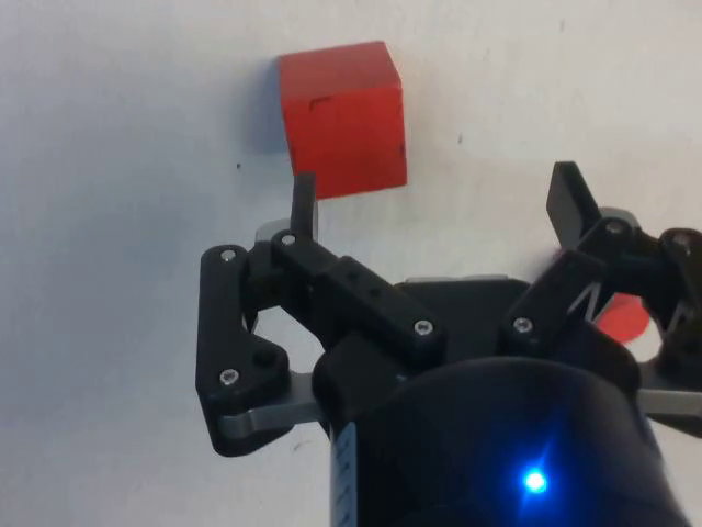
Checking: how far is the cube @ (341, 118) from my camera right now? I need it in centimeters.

26.8

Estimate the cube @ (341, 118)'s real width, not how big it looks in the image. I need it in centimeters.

4.8

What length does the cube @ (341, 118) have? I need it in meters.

0.069

